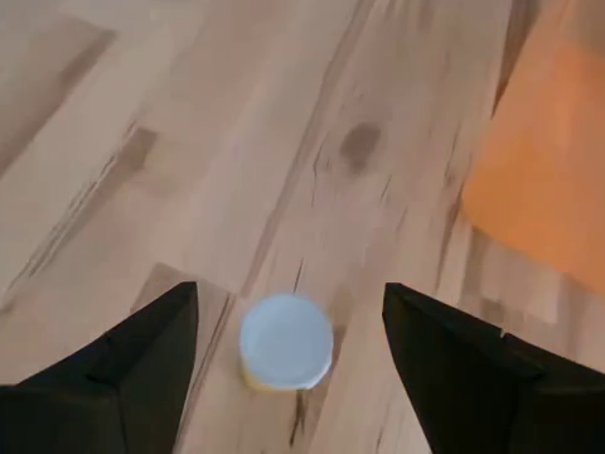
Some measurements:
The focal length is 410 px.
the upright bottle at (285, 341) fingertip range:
0.5 in
